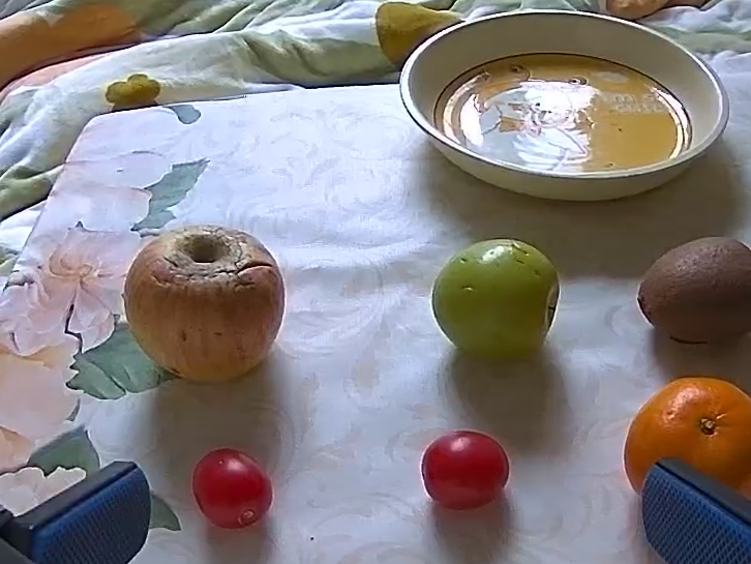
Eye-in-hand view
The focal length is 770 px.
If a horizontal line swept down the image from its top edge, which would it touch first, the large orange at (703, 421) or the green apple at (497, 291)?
the green apple
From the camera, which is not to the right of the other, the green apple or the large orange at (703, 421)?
the green apple
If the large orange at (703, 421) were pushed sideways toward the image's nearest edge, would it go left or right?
right
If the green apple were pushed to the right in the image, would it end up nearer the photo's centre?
no
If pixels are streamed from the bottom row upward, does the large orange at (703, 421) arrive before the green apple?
yes
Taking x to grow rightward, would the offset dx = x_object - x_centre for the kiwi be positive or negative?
positive
